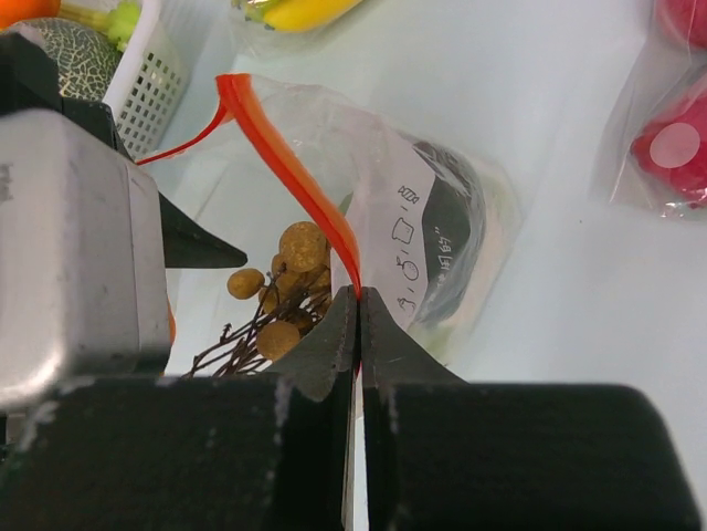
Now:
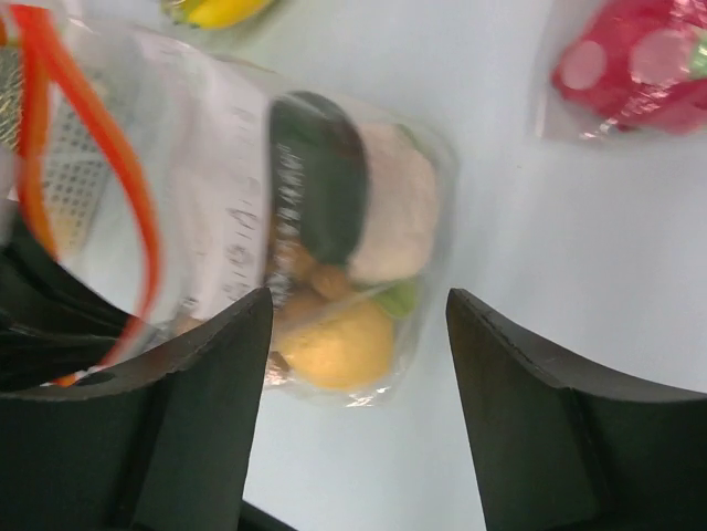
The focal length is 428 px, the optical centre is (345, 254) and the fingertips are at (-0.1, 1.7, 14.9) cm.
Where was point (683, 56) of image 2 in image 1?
out of view
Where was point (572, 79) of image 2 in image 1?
[660, 155]
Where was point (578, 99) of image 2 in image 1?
[661, 174]
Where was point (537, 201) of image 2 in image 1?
[598, 261]
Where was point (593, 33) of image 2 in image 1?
[687, 116]
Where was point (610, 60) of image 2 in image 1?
[701, 145]
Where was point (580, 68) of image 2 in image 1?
[670, 147]
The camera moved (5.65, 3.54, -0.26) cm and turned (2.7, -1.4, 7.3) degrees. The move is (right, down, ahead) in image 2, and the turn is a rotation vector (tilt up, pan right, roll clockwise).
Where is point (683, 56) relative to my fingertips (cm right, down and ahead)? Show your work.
Same point in image 1: out of view, so can't triangulate
Estimated depth ≈ 23.5 cm
Right of the camera ≈ 19.4 cm
Down from the camera ≈ -11.1 cm
From the fingertips = (right, down, depth) − fingertips = (19.4, -11.1, 23.5) − (-0.1, 1.7, 14.9) = (19.5, -12.8, 8.6) cm
Would closing now pinch that exact spot? no
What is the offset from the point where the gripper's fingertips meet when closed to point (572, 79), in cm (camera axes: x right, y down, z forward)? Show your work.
Same point in image 1: (660, 155)
Lens distortion: too large to triangulate
Estimated depth ≈ 26.9 cm
Right of the camera ≈ 14.8 cm
Down from the camera ≈ -11.2 cm
From the fingertips = (right, down, depth) − fingertips = (14.8, -11.2, 26.9) − (-0.1, 1.7, 14.9) = (14.9, -12.9, 12.0) cm
Would closing now pinch that exact spot? no
